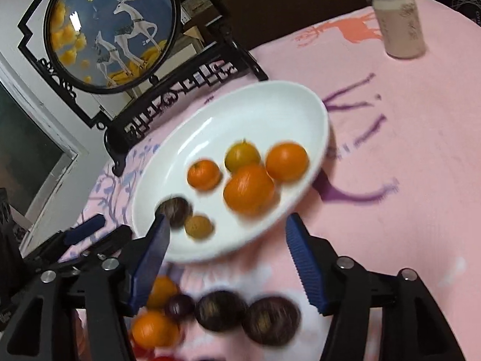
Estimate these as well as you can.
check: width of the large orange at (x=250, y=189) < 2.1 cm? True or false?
False

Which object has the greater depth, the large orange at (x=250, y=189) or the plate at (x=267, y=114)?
plate

